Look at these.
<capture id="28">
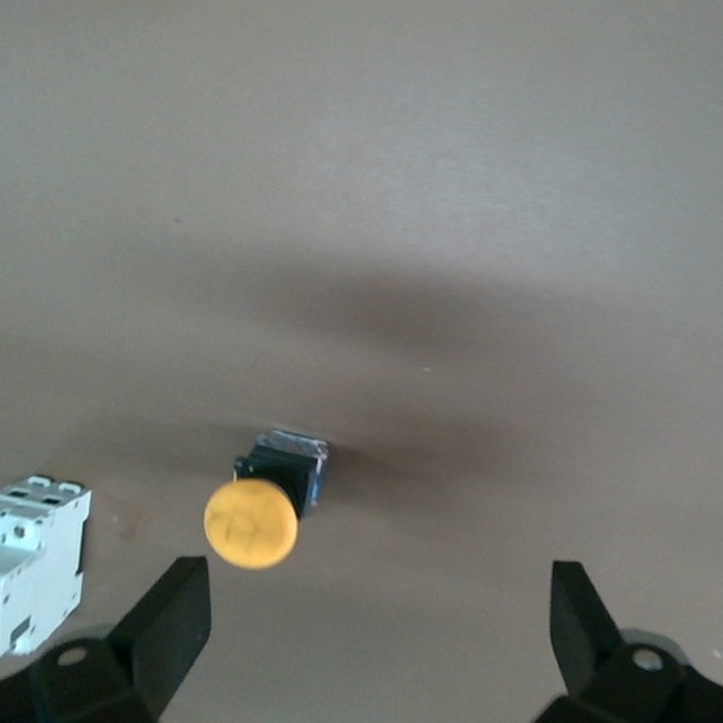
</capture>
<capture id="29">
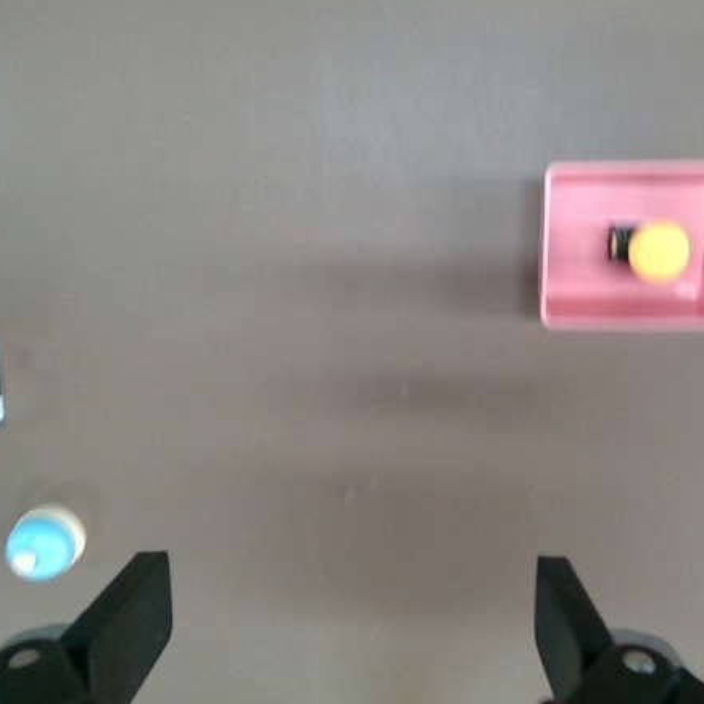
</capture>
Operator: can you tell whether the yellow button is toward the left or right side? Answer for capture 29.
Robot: right
